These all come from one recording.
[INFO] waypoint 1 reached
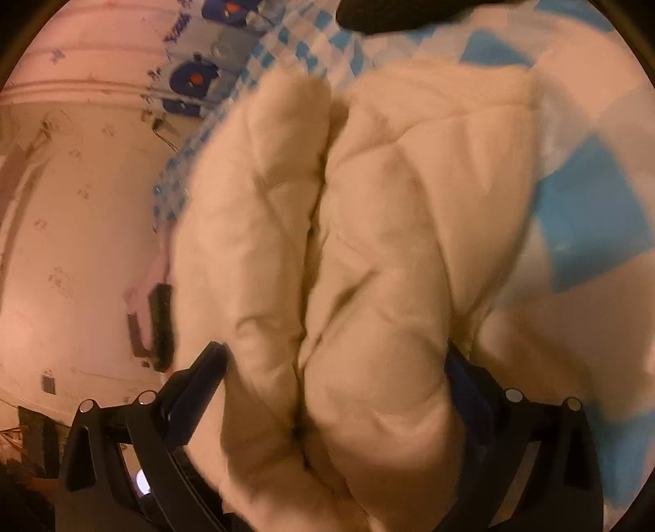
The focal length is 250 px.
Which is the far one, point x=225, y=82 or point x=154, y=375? point x=154, y=375
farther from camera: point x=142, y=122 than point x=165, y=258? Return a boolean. true
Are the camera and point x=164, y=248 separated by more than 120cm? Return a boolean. false
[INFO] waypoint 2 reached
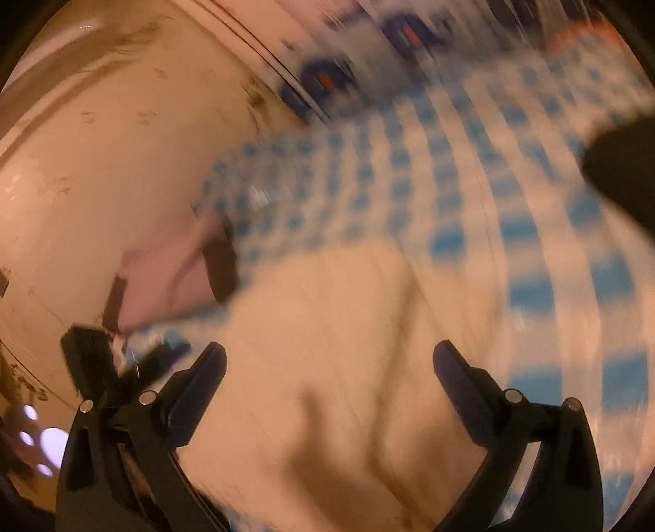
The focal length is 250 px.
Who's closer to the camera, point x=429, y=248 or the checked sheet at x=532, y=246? the checked sheet at x=532, y=246
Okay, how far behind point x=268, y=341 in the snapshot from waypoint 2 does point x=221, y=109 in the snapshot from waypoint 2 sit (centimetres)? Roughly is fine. 90cm
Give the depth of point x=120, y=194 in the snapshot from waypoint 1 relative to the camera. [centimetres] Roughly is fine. 103cm
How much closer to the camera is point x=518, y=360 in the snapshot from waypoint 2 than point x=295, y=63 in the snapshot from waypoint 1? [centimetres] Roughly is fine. 32cm
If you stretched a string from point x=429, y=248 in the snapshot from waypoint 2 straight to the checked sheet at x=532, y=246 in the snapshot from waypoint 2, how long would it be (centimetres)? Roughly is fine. 16cm
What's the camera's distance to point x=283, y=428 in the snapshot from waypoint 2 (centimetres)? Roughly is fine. 17cm
